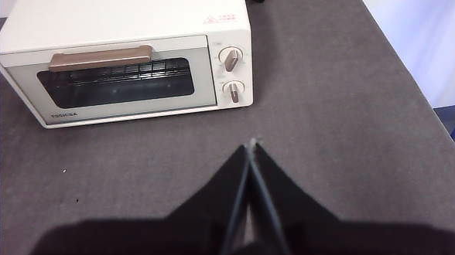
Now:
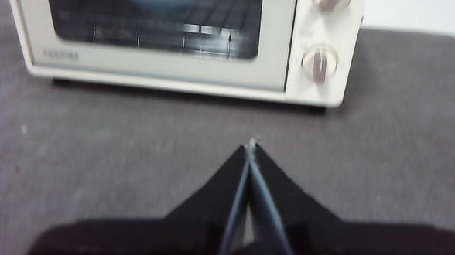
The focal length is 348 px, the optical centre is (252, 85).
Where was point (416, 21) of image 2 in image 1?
out of view
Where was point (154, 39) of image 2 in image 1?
[124, 95]
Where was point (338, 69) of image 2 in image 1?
[245, 89]
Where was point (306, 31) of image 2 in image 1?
[221, 75]
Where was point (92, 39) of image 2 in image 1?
[84, 104]
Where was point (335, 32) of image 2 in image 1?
[238, 73]
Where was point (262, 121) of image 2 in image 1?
[207, 122]
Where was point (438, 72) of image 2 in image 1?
[322, 38]
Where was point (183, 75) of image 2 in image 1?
[150, 108]
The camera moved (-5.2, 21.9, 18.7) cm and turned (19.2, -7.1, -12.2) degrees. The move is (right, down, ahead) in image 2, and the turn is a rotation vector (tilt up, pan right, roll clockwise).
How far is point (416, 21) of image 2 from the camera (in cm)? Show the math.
Same point in image 1: out of view, so can't triangulate
Estimated depth: about 74.9 cm
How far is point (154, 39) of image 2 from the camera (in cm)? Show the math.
Same point in image 1: (124, 95)
Lens distortion: small
Corrected for the turn = (124, 95) rotated by (-19.2, 7.1, 12.2) degrees = (154, 190)
Disparity in y = 190 - 39 = 151 px
Pixels from centre = 190 - 85 = 105 px
Depth = (focal length * move down - pixels from centre * move ahead) / disparity = (348 * 21.9 - 105 * 18.7) / 151 = (7621.2 - 1963.5) / 151 = 5657.7 / 151 = 37.5 cm
